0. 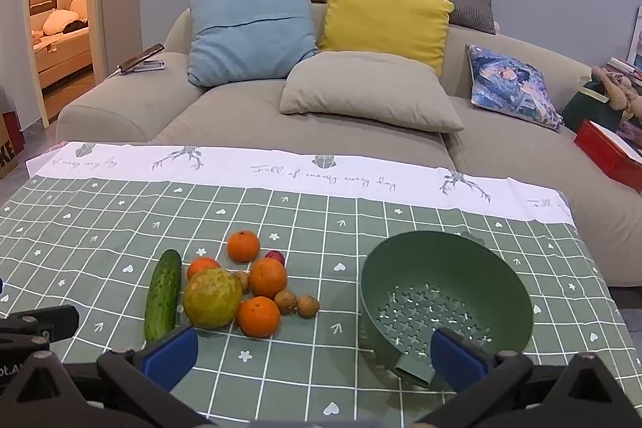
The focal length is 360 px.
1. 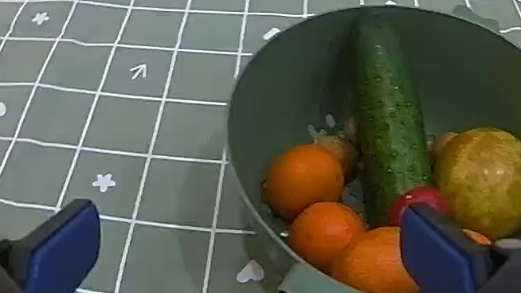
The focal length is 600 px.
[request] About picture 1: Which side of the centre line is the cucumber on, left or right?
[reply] right
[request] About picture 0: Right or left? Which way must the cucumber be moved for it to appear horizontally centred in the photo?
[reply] right
